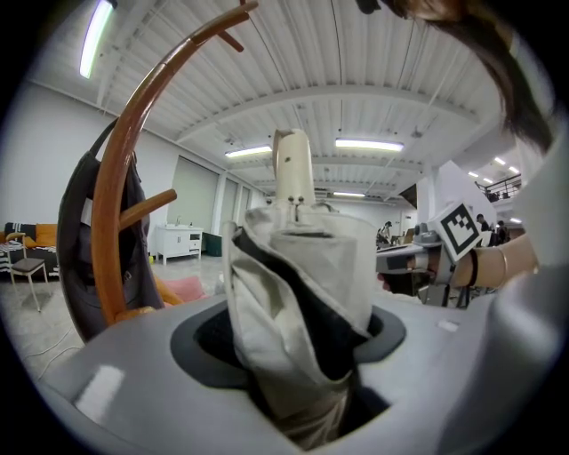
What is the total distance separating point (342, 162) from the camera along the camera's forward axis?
2930 millimetres

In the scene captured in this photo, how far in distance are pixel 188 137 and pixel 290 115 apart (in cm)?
210.1

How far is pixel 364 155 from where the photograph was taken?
2.640 meters

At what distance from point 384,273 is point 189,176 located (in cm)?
401.7

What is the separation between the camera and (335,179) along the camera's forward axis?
13.874ft

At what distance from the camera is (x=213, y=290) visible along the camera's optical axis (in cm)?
167.9

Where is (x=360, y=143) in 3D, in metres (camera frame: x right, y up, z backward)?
(1.201, 1.346, -1.840)

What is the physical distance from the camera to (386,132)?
1.752 meters

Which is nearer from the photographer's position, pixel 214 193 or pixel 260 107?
pixel 260 107

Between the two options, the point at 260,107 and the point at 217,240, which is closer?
the point at 260,107

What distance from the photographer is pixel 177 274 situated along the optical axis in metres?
1.830

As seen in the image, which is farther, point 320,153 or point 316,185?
point 316,185

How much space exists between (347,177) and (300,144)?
451.6cm

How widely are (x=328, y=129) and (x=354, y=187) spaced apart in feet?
8.914

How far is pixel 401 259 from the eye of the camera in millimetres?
152

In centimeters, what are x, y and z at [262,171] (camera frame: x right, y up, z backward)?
(-77.8, 170.8, -400.3)

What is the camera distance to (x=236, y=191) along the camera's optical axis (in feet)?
14.959
